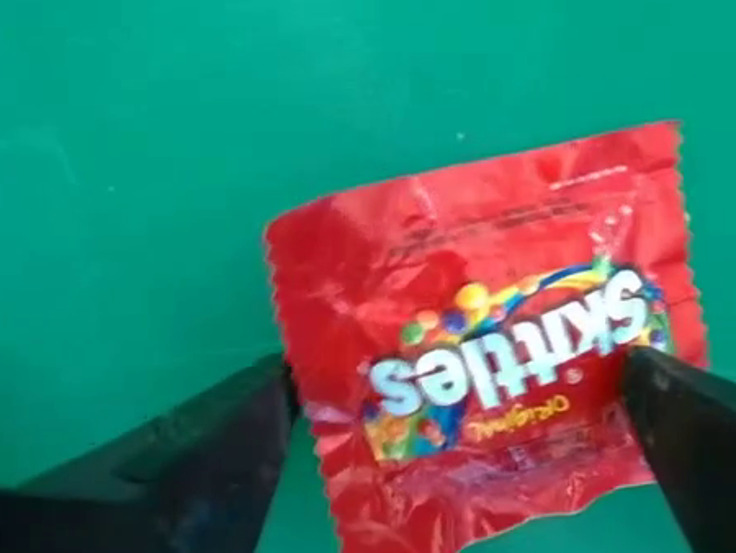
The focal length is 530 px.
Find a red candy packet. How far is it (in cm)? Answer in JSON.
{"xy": [476, 278], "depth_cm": 9.5}
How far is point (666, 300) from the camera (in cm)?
10.3
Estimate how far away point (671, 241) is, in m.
0.103
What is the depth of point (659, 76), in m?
0.120
